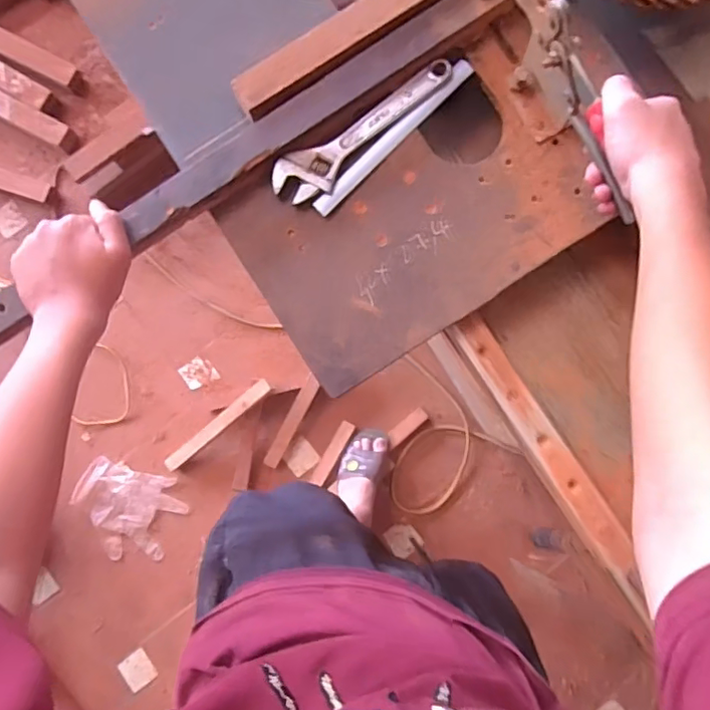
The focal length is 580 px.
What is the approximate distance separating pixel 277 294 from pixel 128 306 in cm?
99.3

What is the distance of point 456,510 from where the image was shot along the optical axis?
133.5cm

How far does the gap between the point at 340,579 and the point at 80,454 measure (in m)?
1.12

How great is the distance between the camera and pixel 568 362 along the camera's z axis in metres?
0.58

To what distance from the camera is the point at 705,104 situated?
1.914ft

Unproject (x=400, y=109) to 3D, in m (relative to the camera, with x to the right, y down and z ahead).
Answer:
(0.042, -0.227, 0.541)

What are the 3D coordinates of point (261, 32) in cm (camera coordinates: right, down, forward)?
(-9.2, -31.6, 57.1)

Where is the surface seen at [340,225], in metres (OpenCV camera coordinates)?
(-0.013, -0.120, 0.540)

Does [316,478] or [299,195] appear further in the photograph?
[316,478]

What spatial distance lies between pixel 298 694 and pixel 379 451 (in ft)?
3.23

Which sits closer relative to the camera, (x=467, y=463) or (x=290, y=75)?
(x=290, y=75)

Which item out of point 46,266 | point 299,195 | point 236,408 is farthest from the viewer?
point 236,408

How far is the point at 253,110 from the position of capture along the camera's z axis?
524 millimetres

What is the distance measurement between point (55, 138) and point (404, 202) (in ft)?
4.12

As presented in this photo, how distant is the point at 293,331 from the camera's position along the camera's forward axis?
21.23 inches

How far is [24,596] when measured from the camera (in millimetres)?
319

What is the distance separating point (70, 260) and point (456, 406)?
989 millimetres

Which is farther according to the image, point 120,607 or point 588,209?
point 120,607

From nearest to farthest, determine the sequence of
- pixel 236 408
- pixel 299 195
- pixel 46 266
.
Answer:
pixel 46 266
pixel 299 195
pixel 236 408

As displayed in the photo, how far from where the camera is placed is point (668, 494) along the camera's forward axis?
0.825 feet

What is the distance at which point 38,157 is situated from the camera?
142.8 centimetres

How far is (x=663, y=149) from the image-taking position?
0.41 meters

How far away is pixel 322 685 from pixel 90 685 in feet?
4.18
